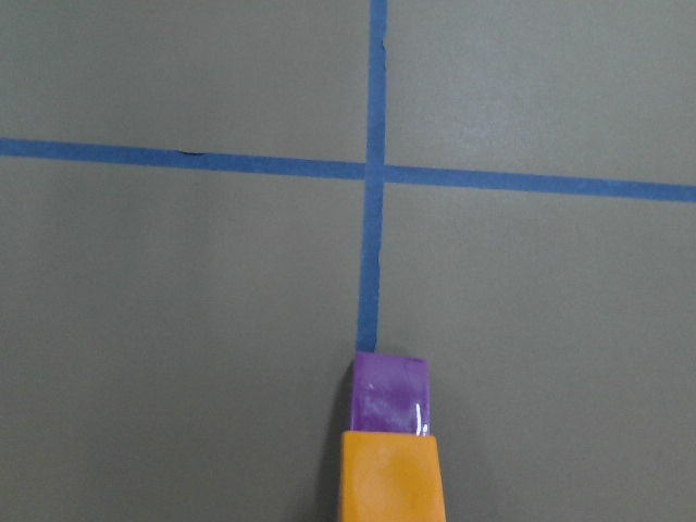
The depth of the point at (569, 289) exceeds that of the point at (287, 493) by 3.3 centimeters.
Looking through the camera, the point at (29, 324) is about 23.2 centimeters away.
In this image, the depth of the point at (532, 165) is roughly 26.8 centimeters.
